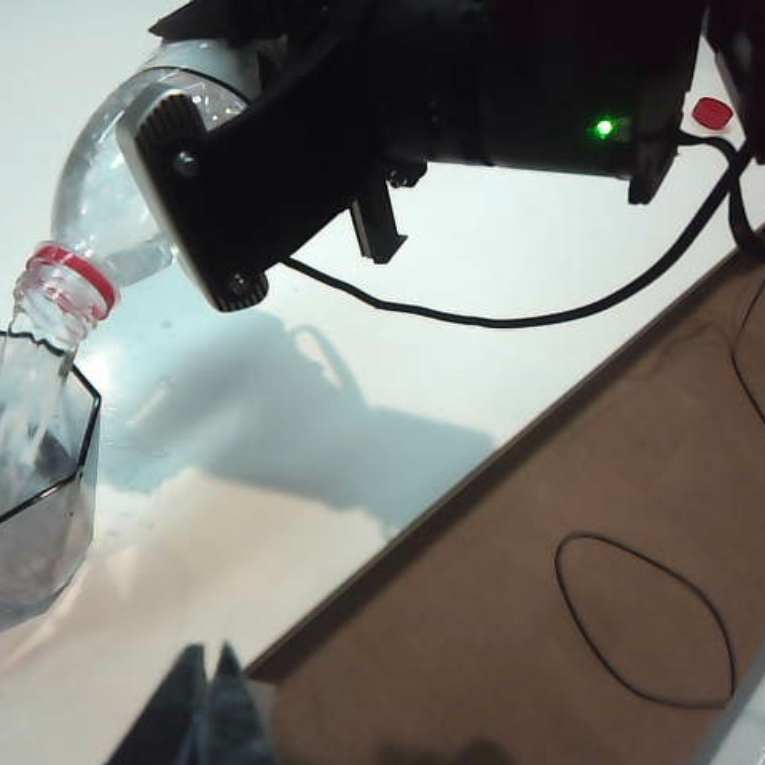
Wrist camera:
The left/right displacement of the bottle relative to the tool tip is 5 centimeters left.
